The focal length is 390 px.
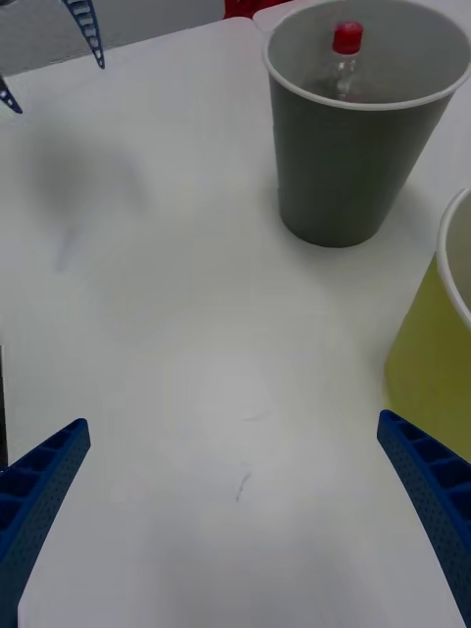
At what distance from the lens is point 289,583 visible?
35.4 centimetres

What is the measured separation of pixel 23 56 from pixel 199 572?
1.355 meters

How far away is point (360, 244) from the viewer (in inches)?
21.43

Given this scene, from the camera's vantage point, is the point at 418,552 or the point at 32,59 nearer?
the point at 418,552

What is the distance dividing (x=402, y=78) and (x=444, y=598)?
55.5 cm

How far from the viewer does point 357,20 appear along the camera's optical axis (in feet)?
1.448

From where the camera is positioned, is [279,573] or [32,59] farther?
[32,59]

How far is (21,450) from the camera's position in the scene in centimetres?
41.8

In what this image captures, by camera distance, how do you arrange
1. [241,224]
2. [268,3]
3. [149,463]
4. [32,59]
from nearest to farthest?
[149,463] → [241,224] → [268,3] → [32,59]

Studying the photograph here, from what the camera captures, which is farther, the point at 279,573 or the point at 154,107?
the point at 154,107

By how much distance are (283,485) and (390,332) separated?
0.738 feet

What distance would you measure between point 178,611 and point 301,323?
32.6 centimetres

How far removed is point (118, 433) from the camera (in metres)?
0.424

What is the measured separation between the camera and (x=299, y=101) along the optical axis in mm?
357

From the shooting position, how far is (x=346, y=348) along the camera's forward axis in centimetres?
46.9

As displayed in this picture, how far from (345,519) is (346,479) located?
1.49 inches

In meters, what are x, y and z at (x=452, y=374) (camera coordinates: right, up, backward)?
(0.166, -0.043, -0.286)

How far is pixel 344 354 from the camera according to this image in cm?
46.6

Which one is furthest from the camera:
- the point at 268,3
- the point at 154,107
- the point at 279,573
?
the point at 268,3

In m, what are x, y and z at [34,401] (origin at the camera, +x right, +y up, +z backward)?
(-0.228, -0.098, -0.444)

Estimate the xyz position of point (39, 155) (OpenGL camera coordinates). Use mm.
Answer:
(-335, 282, -667)

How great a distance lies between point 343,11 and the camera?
0.436 metres

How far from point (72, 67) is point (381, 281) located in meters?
0.772
